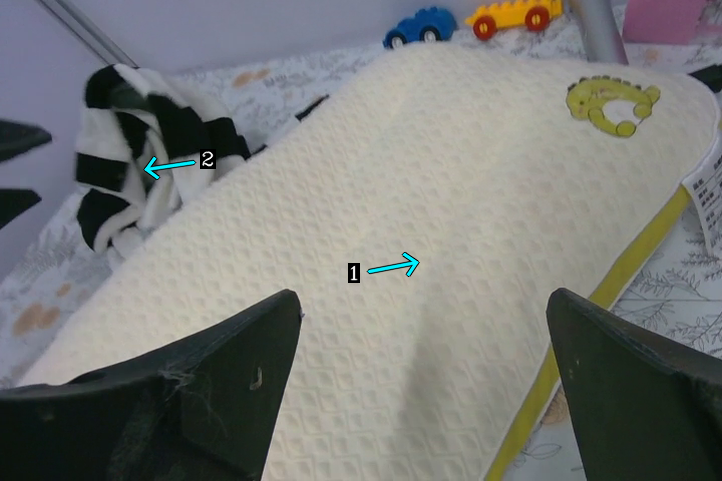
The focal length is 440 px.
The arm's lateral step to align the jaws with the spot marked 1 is 0.5 centimeters to the left.
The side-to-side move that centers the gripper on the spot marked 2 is 29.3 centimeters to the left.
